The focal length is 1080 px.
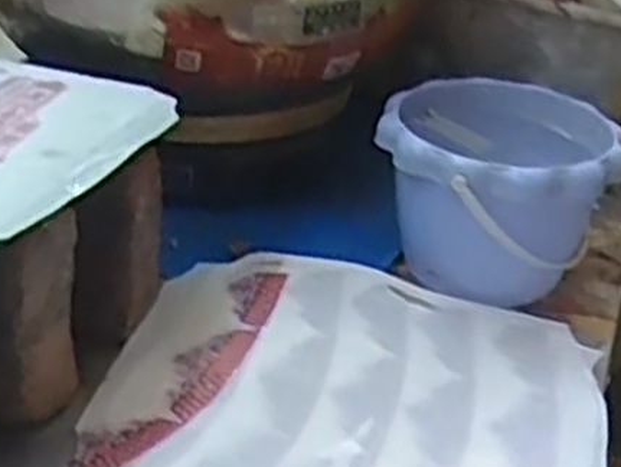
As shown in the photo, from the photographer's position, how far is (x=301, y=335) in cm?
65.6

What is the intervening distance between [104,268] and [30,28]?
0.19m

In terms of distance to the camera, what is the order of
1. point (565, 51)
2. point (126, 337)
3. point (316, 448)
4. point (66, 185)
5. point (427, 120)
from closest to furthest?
point (66, 185) → point (316, 448) → point (126, 337) → point (427, 120) → point (565, 51)

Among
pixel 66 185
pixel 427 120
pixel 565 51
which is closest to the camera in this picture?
pixel 66 185

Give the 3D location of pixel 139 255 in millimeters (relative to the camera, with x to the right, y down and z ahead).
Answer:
(-98, 13, 624)

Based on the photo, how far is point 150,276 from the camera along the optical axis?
2.105ft

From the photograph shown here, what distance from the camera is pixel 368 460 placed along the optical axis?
57.1 centimetres

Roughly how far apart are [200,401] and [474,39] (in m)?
0.51

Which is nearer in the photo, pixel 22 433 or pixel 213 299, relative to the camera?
pixel 22 433

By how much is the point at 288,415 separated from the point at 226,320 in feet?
0.30

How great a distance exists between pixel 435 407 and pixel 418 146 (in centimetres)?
16.1

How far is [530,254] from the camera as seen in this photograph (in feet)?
2.22

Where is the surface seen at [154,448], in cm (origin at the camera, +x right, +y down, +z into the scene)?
(-8.1, 11.2, 56.9)

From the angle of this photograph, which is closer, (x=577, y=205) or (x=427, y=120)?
(x=577, y=205)

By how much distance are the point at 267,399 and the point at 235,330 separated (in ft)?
0.20

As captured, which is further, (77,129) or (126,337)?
(126,337)

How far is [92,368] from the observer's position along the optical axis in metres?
0.63

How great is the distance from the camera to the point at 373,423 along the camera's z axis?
0.60m

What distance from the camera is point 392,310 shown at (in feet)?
2.27

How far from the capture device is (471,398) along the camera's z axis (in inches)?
24.87

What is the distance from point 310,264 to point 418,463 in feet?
0.62

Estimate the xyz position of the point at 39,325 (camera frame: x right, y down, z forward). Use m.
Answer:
(-0.134, 0.045, 0.544)

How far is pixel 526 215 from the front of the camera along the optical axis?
25.86 inches
